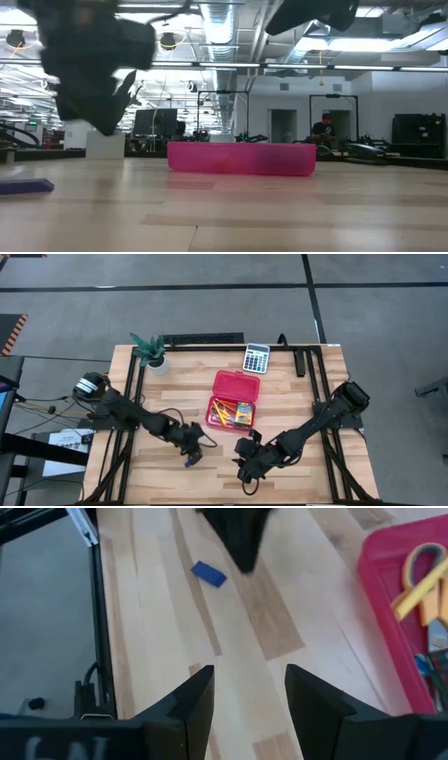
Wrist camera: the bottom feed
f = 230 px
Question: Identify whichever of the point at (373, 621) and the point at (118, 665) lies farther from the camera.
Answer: point at (118, 665)

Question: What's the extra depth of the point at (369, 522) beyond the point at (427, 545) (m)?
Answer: 0.048

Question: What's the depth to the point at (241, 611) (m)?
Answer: 0.291

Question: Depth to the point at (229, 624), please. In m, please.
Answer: 0.288

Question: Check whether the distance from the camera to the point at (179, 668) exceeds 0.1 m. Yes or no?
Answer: yes

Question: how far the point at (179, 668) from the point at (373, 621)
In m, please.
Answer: 0.229

